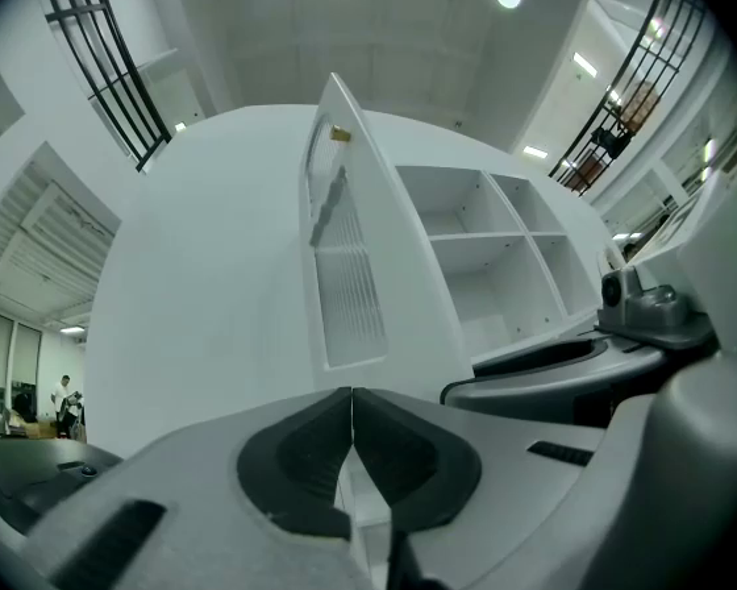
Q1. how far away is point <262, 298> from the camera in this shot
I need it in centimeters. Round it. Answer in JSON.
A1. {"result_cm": 62}

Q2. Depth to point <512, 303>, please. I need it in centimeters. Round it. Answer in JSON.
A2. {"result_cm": 65}

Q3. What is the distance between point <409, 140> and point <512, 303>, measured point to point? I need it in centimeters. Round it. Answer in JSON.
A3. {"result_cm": 116}

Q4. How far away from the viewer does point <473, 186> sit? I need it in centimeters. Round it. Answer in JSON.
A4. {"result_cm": 72}

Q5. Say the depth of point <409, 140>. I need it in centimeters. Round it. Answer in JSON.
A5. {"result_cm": 109}

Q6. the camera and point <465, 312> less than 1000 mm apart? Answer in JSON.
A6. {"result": true}

